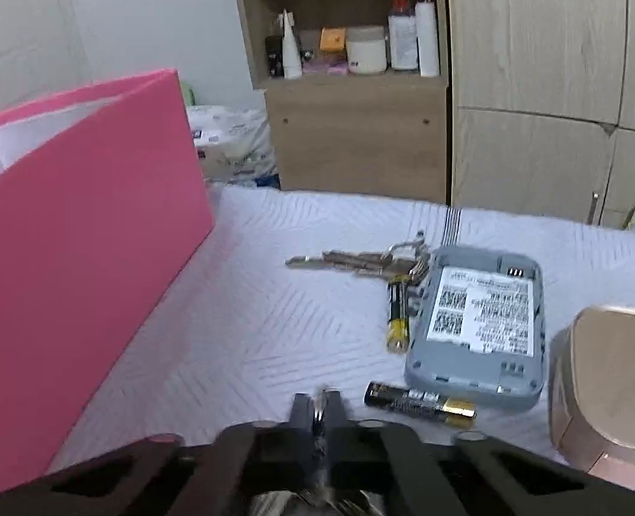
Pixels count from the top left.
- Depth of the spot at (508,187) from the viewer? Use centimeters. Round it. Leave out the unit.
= 98
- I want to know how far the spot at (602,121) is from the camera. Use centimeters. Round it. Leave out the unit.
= 81
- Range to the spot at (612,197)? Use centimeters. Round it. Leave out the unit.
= 89
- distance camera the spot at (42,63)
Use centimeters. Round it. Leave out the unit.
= 127
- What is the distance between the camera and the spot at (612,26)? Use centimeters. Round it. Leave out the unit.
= 69
